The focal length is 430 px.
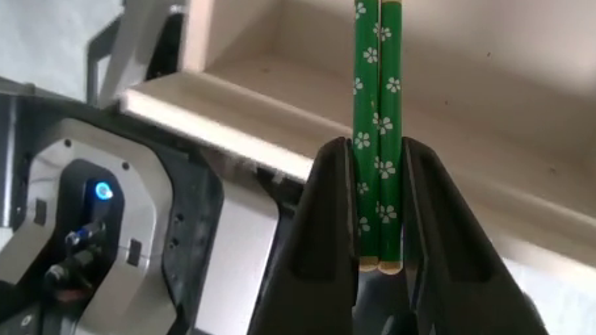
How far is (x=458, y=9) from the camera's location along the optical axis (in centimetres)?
37.0

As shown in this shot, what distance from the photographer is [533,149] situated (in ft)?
1.234

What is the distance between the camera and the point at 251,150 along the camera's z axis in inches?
11.43

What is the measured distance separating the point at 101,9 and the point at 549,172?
91.8cm

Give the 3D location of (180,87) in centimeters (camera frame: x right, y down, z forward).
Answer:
(-8.4, -5.8, 31.9)

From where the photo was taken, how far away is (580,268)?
9.05 inches

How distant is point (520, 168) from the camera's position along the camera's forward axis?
0.322 metres

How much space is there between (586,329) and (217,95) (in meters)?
0.795

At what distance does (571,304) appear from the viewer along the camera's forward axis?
0.724 meters

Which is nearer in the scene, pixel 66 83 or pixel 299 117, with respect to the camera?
pixel 299 117

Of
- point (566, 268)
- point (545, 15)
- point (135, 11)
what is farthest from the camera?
point (135, 11)

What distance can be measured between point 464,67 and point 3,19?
1.076m

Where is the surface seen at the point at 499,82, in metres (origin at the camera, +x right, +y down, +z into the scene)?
(0.188, -0.080, 0.380)

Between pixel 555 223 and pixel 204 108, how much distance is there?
245mm

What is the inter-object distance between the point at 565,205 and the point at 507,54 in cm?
16.3

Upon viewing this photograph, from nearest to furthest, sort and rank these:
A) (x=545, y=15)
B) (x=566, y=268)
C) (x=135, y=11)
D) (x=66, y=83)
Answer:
(x=566, y=268), (x=545, y=15), (x=135, y=11), (x=66, y=83)

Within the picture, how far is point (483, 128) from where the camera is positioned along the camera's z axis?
1.289 feet

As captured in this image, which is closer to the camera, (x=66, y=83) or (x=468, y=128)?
(x=468, y=128)

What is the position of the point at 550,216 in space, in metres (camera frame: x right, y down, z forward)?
(0.161, 0.031, 0.258)

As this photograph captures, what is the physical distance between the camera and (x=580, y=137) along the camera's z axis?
1.206 feet

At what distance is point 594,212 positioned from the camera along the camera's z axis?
0.895 feet

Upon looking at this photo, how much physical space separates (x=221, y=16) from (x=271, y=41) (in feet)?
0.330
